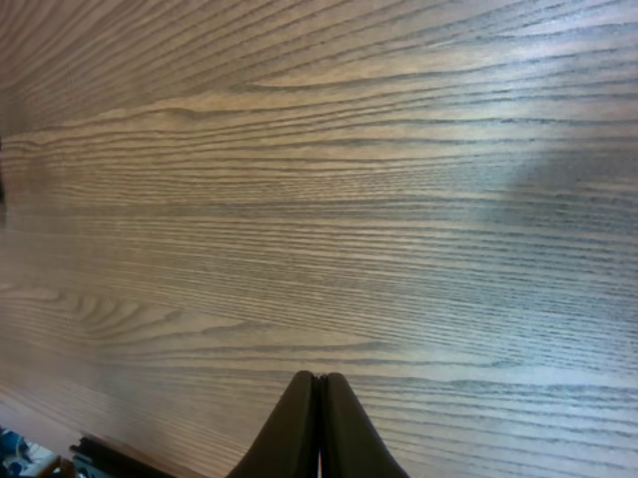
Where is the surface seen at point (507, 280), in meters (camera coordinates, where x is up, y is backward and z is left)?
(-0.021, -0.218, -0.095)

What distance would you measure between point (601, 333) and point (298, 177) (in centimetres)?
17.8

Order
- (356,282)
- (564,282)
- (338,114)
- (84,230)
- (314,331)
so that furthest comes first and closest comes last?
(84,230) > (314,331) > (356,282) > (338,114) > (564,282)

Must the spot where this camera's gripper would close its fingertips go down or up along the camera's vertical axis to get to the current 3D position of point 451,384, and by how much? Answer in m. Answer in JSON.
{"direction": "down", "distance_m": 0.051}

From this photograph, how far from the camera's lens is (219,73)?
26.5 centimetres

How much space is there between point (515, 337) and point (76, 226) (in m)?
0.37

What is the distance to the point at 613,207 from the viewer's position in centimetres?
18.6

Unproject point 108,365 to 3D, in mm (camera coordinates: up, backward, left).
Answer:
(-132, -446, 219)

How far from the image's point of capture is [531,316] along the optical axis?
0.715 feet

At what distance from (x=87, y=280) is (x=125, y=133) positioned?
170 millimetres

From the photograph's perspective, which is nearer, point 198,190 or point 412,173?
point 412,173

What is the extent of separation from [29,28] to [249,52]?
0.22 metres

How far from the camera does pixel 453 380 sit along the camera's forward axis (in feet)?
0.82

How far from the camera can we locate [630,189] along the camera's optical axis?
0.18 meters

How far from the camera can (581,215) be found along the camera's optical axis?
0.632ft

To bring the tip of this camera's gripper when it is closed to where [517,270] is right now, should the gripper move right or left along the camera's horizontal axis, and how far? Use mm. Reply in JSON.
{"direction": "right", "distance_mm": 99}

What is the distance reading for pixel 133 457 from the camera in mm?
485

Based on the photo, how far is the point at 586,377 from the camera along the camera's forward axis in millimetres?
214

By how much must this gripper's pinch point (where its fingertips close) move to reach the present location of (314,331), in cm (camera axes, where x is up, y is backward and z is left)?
(-2.8, -19.7, 0.3)

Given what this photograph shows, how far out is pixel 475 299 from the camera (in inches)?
9.03

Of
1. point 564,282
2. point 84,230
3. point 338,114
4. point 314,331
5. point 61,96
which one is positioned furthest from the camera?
point 84,230

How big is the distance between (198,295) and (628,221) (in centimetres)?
28.1

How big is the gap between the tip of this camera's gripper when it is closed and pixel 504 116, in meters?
0.16

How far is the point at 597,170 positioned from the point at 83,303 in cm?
44.7

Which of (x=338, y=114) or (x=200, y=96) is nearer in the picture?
(x=338, y=114)

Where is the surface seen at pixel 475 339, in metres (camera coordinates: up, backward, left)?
(-0.055, -0.236, -0.086)
